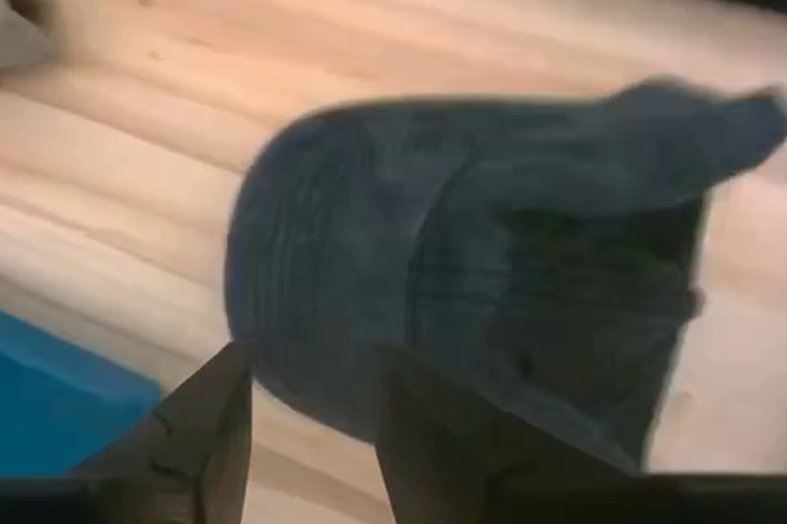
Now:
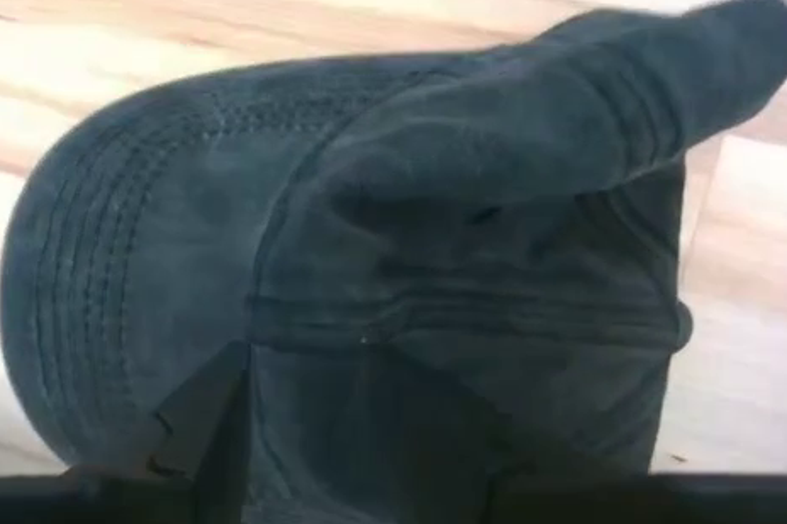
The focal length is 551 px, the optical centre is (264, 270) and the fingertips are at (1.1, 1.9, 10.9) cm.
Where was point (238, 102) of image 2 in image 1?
[394, 127]
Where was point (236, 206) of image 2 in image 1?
[402, 203]
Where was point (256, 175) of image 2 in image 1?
[416, 184]
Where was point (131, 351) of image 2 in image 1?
[323, 296]
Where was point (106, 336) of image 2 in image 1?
[305, 284]
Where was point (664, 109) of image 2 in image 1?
[699, 164]
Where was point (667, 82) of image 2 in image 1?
[703, 147]
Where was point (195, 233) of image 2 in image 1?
[374, 220]
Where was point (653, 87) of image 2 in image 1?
[692, 151]
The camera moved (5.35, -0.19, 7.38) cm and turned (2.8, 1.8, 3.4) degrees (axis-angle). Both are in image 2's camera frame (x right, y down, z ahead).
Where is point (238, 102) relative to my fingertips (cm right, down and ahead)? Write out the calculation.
Same point in image 1: (394, 127)
Lens distortion: small
Corrected for the turn = (394, 127) rotated by (-2.8, -1.8, -3.4) degrees = (367, 149)
Parallax in x = 367 - 238 = 129 px
Pixels from centre = 367 - 264 = 103 px
Depth = (focal length * move right - pixels from centre * move ahead) / parallax = (551 * 5.35 - 103 * 7.38) / 129 = (2947.85 - 760.14) / 129 = 2187.71 / 129 = 17.0 cm
Right of the camera = (x - centre x) * depth / focal length = (238 - 264) * 17.0 / 551 = -0.8 cm
Down from the camera = (y - centre y) * depth / focal length = (102 - 270) * 17.0 / 551 = -5.2 cm
From the fingertips = (right, down, depth) - fingertips = (-0.8, -5.2, 17.0) - (1.1, 1.9, 10.9) = (-1.9, -7.1, 6.1) cm
Between the fingers? no
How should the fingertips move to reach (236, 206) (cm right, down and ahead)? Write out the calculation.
Same point in image 1: (402, 203)
Lens distortion: small
Corrected for the turn = (402, 203) rotated by (-2.8, -1.8, -3.4) degrees = (380, 223)
Parallax in x = 380 - 236 = 144 px
Pixels from centre = 380 - 264 = 116 px
Depth = (focal length * move right - pixels from centre * move ahead) / parallax = (551 * 5.35 - 116 * 7.38) / 144 = (2947.85 - 856.08) / 144 = 2091.77 / 144 = 14.5 cm
Right of the camera = (x - centre x) * depth / focal length = (236 - 264) * 14.5 / 551 = -0.7 cm
Down from the camera = (y - centre y) * depth / focal length = (206 - 270) * 14.5 / 551 = -1.7 cm
From the fingertips = (right, down, depth) - fingertips = (-0.7, -1.7, 14.5) - (1.1, 1.9, 10.9) = (-1.8, -3.6, 3.6) cm
Between the fingers? no
